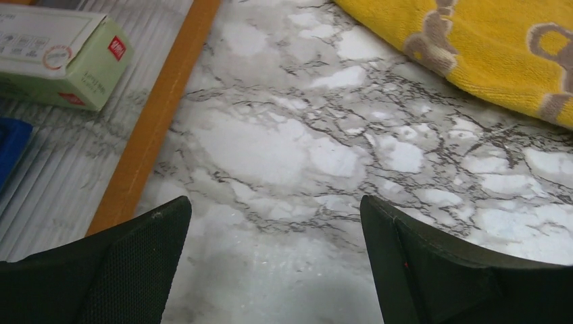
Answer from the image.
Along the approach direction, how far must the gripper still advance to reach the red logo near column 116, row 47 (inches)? 4.3 inches
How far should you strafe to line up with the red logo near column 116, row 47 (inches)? left: 4.3 inches
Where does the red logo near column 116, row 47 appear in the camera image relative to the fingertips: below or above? above
